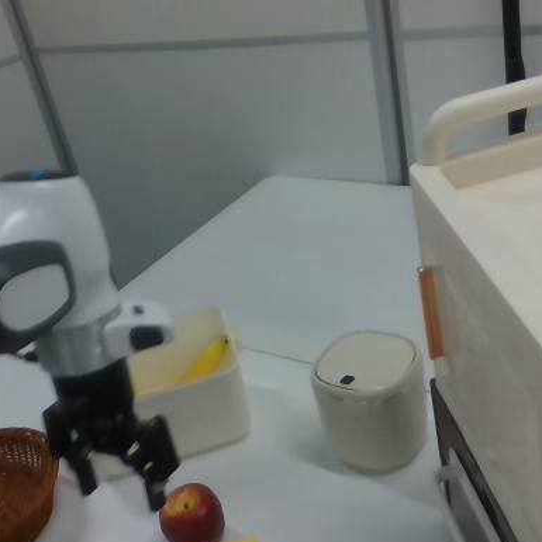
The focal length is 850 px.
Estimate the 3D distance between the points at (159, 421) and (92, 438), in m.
0.081
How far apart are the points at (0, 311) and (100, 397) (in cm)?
16.1
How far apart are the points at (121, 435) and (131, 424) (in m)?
0.015
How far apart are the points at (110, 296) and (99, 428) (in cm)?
14.2
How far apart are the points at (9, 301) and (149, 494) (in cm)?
27.0
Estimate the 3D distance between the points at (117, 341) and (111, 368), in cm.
3.6
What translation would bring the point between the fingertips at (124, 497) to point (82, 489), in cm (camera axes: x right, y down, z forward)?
-4.6, -0.7, 1.2
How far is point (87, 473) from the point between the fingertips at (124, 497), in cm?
4.9
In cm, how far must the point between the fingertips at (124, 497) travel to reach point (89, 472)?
4.9
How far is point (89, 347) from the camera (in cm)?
77.1
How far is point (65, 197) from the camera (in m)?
0.725
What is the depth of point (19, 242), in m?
0.695
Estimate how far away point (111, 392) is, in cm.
80.4
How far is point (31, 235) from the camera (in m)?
0.705
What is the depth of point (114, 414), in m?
0.812
